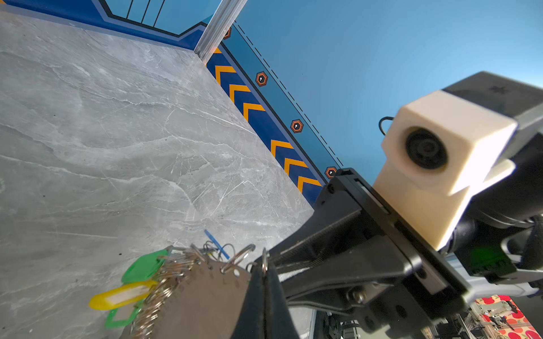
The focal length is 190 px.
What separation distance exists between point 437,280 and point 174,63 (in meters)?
0.621

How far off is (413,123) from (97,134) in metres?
0.370

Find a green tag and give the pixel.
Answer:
(143, 265)

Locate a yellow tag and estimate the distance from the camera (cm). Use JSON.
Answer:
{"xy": [117, 298], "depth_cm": 11.9}

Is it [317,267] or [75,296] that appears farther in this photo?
[75,296]

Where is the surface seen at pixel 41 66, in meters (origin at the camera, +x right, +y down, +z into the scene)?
(-0.323, -0.135, 0.274)

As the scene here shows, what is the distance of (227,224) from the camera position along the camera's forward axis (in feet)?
1.197

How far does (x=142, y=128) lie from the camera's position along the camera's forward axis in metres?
0.342

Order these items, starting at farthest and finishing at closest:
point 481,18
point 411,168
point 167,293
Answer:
point 481,18 → point 167,293 → point 411,168

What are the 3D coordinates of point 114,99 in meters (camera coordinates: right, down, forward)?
(-0.261, -0.108, 0.332)

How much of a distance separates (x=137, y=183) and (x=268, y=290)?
0.286 m

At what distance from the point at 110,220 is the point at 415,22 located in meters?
0.743

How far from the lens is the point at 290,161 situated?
2.333 feet

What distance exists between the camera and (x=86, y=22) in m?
0.392

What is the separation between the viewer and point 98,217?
9.16 inches

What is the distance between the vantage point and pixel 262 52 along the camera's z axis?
631 millimetres

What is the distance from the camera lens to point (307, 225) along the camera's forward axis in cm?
12.4

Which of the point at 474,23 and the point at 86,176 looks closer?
the point at 86,176

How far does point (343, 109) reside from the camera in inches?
23.54

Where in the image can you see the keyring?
(202, 296)
